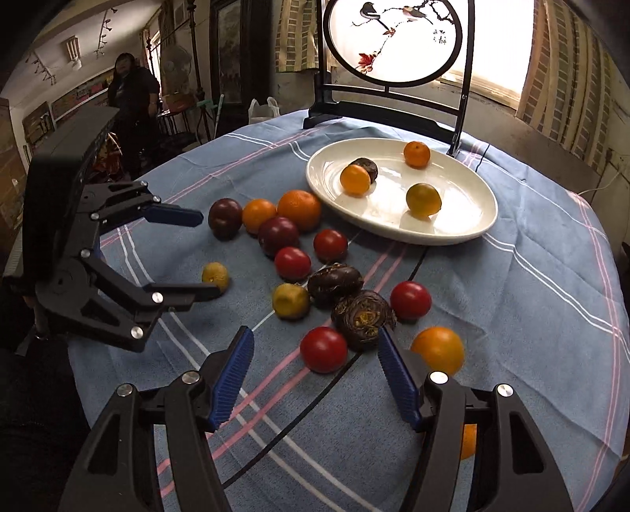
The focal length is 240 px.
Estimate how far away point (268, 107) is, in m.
1.122
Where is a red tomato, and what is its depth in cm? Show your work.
Position in the image: (322, 347)
Edges: (302, 359), (345, 340)
Apparent size = √((345 − 302)² + (359 − 340)²) = 47 px
True size ≈ 3.0 cm
Distance from the camera = focal length × true size / apparent size = 240 × 3.0 / 47 = 15.3 cm
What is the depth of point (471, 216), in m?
0.259
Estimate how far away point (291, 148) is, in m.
0.385
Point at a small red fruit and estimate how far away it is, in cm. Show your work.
Position in the image: (329, 244)
Edges: (313, 245), (347, 245)
Apparent size = 347 − 313 = 34 px
True size ≈ 3.1 cm
Distance from the camera = focal length × true size / apparent size = 240 × 3.1 / 34 = 21.9 cm
